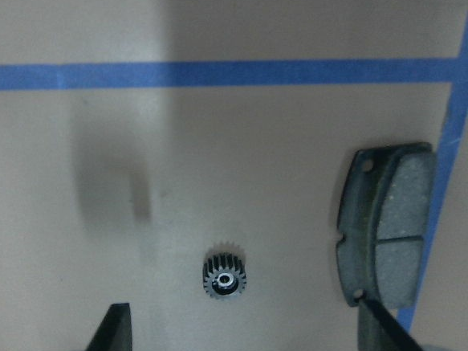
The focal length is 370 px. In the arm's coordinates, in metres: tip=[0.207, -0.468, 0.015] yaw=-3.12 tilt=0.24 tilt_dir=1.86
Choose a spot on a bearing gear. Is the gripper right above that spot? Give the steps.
Bearing gear: pixel (224, 278)
Where the gripper would land: (235, 276)
Error right in the picture ≈ -0.005 m
Error up in the picture ≈ -0.004 m
Picture right, in the arm's axes = (cos(yaw), sin(yaw)) = (cos(-3.12), sin(-3.12)) = (-1.000, -0.022)
Picture up, in the arm's axes = (-sin(yaw), cos(yaw)) = (0.022, -1.000)
Move = error right · picture right + error up · picture up = -0.005 · (-1.000, -0.022) + (-0.004) · (0.022, -1.000) = (0.005, 0.004) m
Goal = tip + move = (0.207, -0.468) + (0.005, 0.004) = (0.212, -0.464) m
Distance to move = √(0.005² + 0.004²) = 0.006 m
Lined up (within 0.02 m)? 0.006 < 0.02, so yes
